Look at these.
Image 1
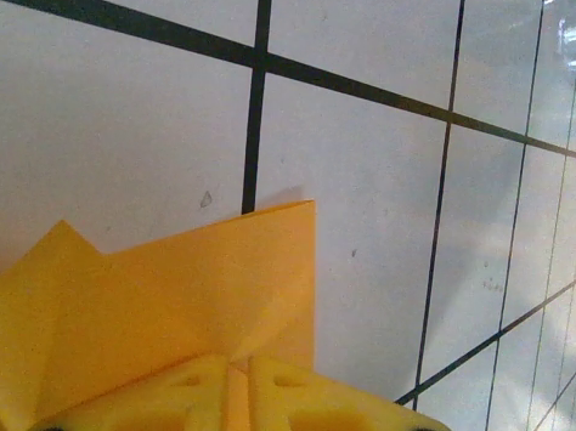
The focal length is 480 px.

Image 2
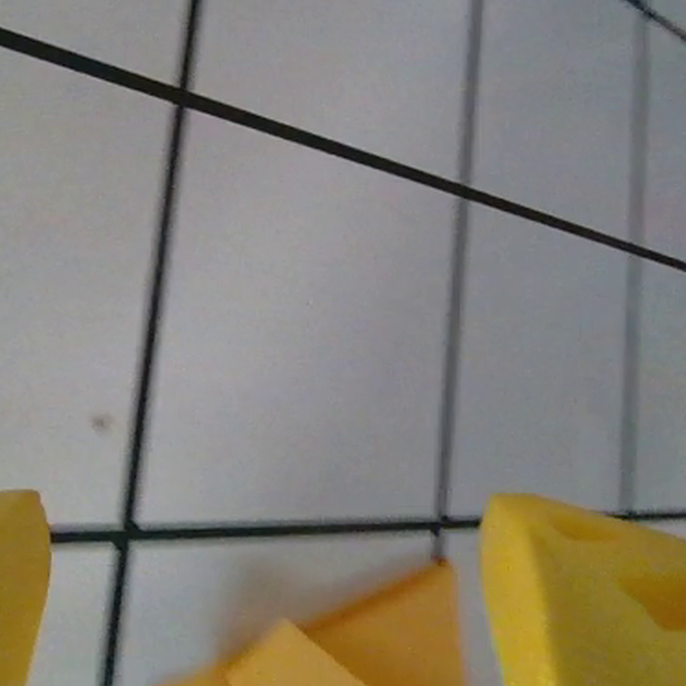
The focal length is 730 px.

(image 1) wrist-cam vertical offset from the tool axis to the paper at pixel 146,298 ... up by 2.3 cm
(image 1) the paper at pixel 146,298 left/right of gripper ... left
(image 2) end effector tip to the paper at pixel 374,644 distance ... 12.7 cm
